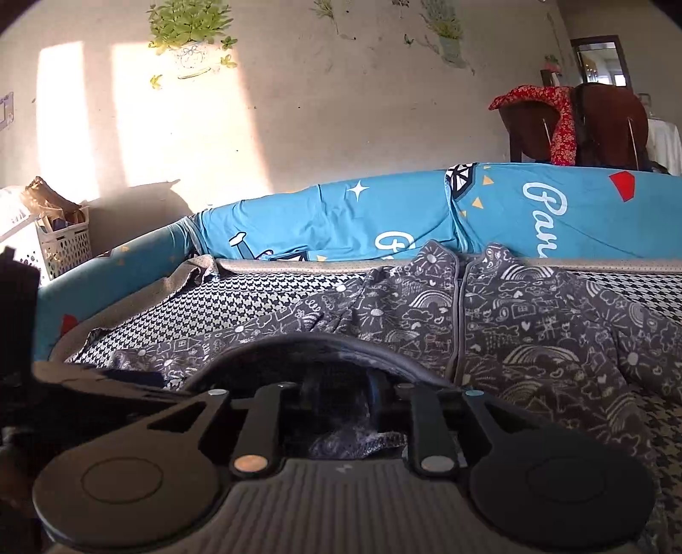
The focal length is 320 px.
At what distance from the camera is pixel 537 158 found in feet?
3.843

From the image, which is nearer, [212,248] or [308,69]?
[212,248]

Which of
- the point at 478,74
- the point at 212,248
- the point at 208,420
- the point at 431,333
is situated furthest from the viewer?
the point at 478,74

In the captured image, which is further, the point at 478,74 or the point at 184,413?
the point at 478,74

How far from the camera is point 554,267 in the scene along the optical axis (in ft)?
1.260

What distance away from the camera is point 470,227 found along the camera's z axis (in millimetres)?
510

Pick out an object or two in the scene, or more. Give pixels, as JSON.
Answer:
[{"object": "hem", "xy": [354, 443]}]

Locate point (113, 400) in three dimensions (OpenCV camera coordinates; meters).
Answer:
(-0.098, 0.044, 0.103)

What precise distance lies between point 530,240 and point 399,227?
0.241 m

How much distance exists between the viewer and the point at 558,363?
251mm

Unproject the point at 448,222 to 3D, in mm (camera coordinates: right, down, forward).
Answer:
(183, -129, 528)

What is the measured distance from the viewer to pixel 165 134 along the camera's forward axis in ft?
2.718

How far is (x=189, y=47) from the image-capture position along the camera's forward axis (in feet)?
2.458

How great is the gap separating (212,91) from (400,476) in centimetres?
117.1

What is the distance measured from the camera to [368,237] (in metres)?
0.602

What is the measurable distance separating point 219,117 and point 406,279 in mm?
875

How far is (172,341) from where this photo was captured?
0.459 metres

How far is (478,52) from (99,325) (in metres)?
1.974
